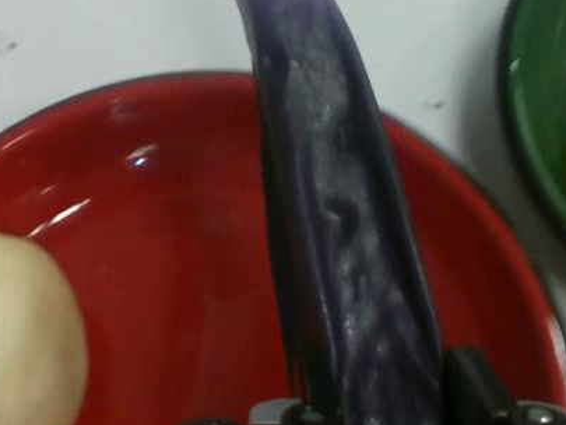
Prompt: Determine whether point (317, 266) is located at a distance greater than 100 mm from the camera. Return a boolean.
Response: true

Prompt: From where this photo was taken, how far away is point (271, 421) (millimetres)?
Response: 145

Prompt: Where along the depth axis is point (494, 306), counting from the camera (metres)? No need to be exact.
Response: 0.27

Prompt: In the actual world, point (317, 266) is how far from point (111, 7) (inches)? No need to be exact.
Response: 9

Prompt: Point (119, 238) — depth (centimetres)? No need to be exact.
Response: 32

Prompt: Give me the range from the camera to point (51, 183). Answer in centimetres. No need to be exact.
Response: 32

